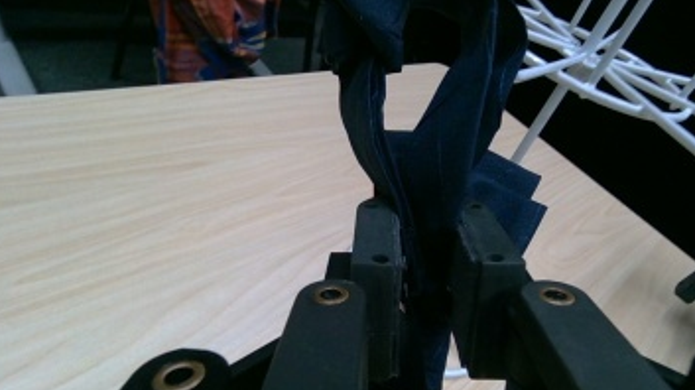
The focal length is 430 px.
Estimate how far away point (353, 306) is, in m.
0.07
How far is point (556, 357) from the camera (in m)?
0.06
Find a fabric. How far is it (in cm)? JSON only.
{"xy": [213, 30], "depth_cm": 89.0}
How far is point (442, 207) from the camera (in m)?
0.10
